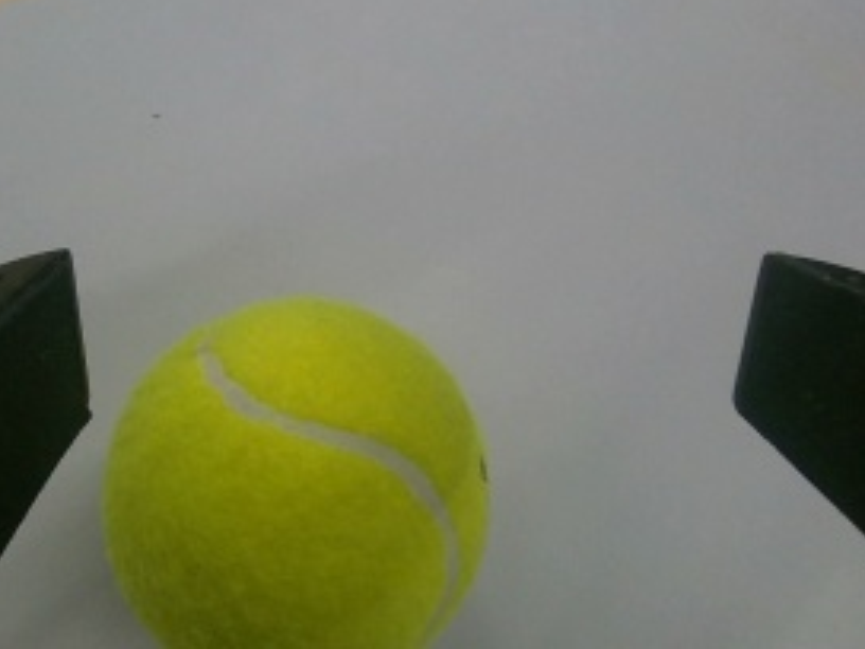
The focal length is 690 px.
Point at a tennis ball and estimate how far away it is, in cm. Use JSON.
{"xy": [297, 485], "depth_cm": 9.4}
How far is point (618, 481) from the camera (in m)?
0.176
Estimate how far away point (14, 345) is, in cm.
7.7
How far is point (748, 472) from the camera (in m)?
0.186
